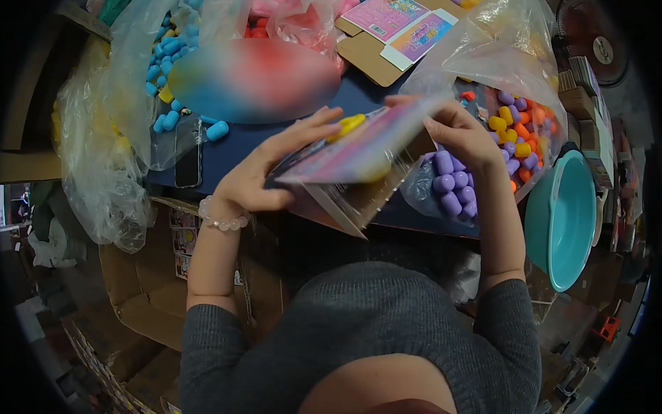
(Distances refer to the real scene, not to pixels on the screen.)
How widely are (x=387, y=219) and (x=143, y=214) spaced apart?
0.556 meters

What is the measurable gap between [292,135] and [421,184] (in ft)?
0.909

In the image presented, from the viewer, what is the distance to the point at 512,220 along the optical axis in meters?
0.226

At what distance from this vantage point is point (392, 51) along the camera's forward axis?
32.5cm

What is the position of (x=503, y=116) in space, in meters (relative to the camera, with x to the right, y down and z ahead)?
(0.401, -0.205, 0.351)

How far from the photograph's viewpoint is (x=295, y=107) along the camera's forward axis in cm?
37.2

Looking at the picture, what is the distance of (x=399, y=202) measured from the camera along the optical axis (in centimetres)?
38.3

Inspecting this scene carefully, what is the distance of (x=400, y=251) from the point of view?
0.450 meters

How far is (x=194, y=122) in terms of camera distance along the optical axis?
0.377 metres

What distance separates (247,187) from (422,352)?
0.827 feet

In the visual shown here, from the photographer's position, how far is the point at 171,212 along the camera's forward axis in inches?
33.33

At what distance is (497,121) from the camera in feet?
1.136

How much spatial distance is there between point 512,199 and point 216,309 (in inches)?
17.84

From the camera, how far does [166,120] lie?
1.185ft

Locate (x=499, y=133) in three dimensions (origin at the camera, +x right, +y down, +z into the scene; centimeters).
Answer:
(37.0, -15.5, 34.9)

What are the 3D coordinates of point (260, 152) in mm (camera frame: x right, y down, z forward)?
(-74, -57, 216)
